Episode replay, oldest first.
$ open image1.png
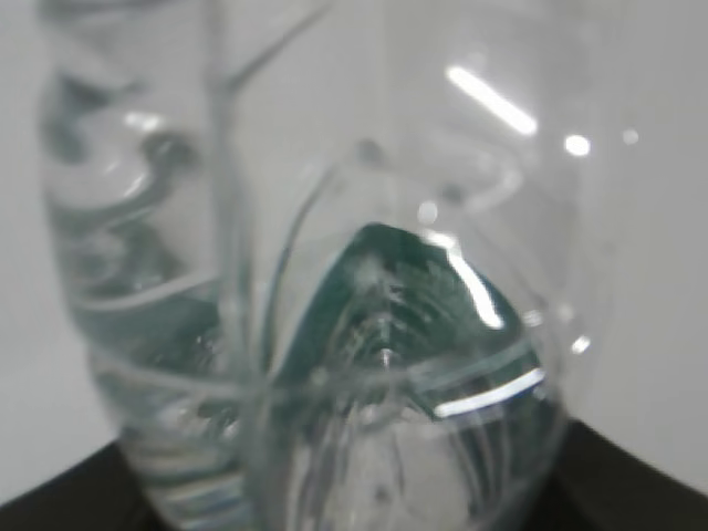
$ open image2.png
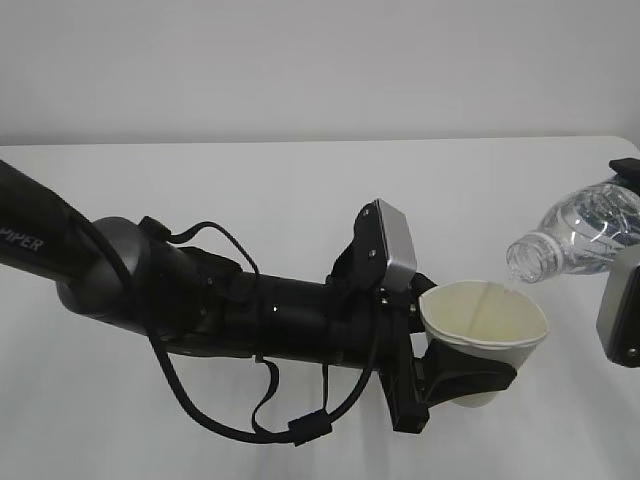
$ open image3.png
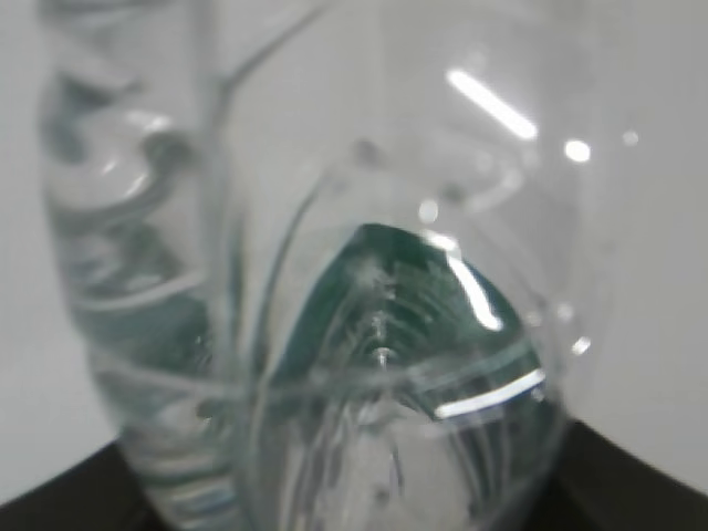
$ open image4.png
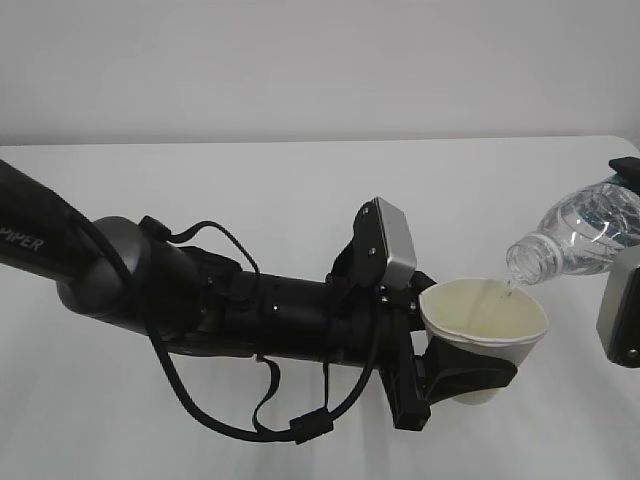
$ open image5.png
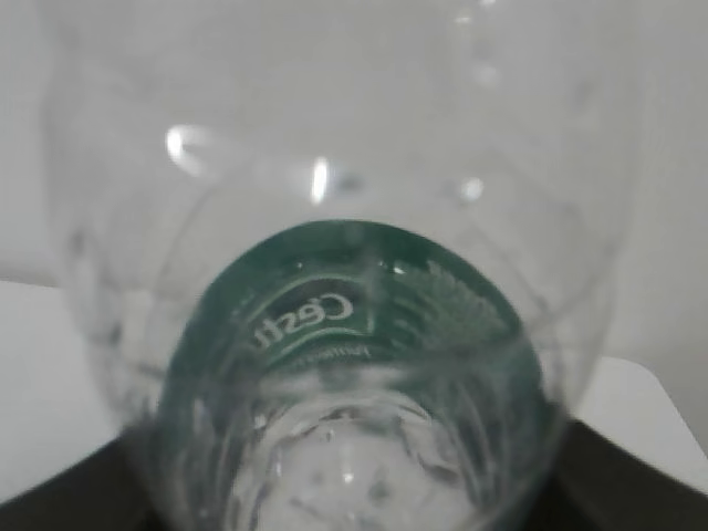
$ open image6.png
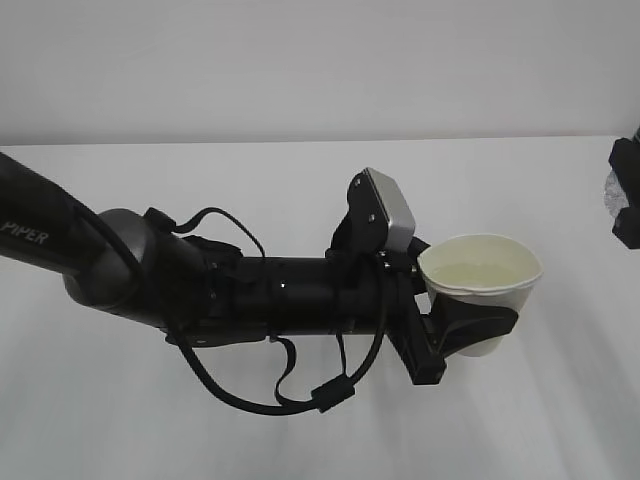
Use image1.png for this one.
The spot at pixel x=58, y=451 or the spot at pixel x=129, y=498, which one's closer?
spot at pixel x=129, y=498
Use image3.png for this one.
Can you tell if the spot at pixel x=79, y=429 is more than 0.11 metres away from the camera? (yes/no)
yes
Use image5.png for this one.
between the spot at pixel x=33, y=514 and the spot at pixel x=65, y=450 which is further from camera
spot at pixel x=65, y=450
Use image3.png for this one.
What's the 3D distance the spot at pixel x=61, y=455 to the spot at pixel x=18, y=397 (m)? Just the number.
0.036
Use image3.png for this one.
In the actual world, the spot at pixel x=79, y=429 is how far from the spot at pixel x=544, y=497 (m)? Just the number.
0.265
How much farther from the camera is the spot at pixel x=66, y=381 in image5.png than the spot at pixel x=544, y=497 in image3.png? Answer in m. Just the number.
0.389
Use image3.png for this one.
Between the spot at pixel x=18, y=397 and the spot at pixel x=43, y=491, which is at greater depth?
spot at pixel x=18, y=397
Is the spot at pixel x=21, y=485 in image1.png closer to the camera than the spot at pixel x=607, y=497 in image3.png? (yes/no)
no
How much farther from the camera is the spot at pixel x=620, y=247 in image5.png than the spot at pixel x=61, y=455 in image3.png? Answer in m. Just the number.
0.230
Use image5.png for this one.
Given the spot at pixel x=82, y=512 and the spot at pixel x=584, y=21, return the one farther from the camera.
spot at pixel x=584, y=21
